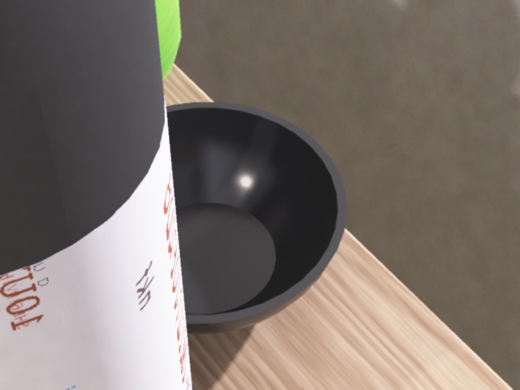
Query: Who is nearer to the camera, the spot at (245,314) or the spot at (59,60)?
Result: the spot at (59,60)
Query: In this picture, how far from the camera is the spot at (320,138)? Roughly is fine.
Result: 39 inches
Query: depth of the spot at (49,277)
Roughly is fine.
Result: 7 inches
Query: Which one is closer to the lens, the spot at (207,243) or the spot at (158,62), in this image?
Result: the spot at (158,62)
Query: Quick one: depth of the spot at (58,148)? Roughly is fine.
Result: 6 inches
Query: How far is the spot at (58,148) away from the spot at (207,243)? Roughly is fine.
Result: 8 inches
